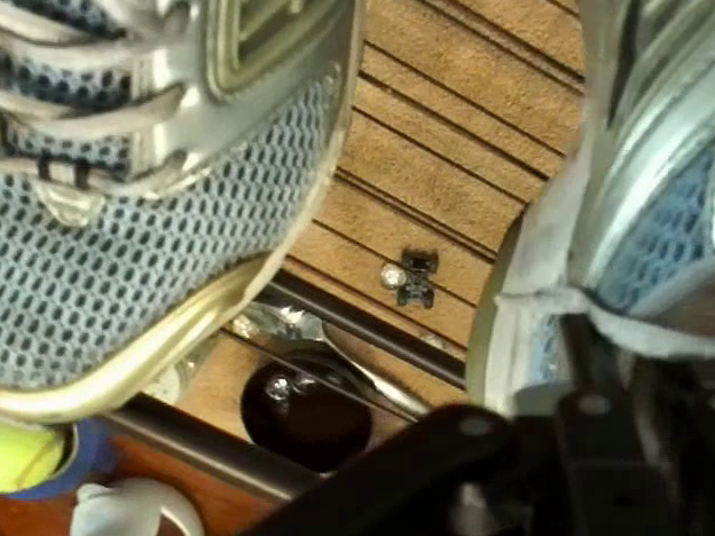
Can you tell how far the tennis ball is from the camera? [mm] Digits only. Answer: 569
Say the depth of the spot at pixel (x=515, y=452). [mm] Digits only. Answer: 119
